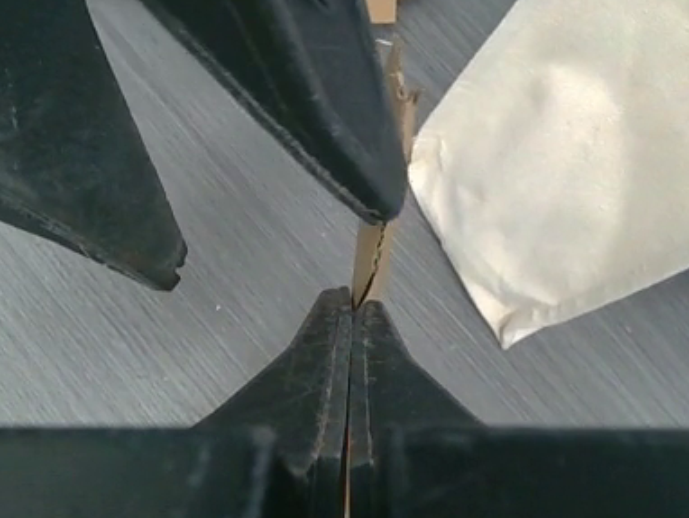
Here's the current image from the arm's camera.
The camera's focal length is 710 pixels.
the surface at (222, 197) z-depth (millimetres) = 435
farther one between the surface at (527, 249) and the surface at (311, 338) = surface at (527, 249)
the surface at (653, 226) distance from viewpoint (millimetres) = 317
the surface at (204, 53) depth estimate (millimetres) = 101
nearest to cam (the surface at (22, 46)|the surface at (339, 219)) = surface at (22, 46)
3D distance between the surface at (653, 226) and the surface at (339, 219) (millimetres) = 193
